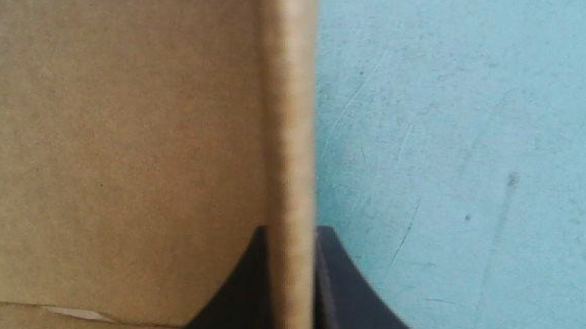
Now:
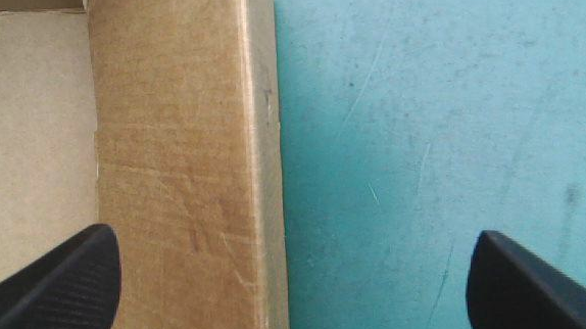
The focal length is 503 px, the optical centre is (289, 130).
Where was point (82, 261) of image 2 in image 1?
on the gripper
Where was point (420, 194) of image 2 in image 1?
[399, 161]
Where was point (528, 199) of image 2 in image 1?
[479, 178]
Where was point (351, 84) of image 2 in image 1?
[361, 72]
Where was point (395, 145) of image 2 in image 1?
[386, 122]
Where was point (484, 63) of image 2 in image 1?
[459, 74]
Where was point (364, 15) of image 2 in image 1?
[379, 27]
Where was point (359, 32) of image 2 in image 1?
[373, 37]
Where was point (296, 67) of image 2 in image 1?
[323, 54]
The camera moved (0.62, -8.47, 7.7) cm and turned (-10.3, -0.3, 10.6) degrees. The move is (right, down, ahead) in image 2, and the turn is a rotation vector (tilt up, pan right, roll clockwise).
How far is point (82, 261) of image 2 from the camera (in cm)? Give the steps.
Same point in image 1: it moves with the camera, so can't triangulate
Estimated depth ≈ 10.1 cm
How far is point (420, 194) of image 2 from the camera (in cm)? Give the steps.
Same point in image 1: (399, 161)
Lens distortion: small
Without the rotation = (399, 161) rotated by (10.3, 0.3, -10.6) degrees = (398, 49)
Disparity in y = 49 - 194 = -145 px
Pixels from centre = 49 - 130 = -81 px
Depth = (focal length × move down - pixels from centre × move ahead) / disparity = (503 × (-8.47) - (-81) × 7.7) / (-145) = (-4260.41 - (-623.7)) / (-145) = -3636.71 / (-145) = 25.1 cm
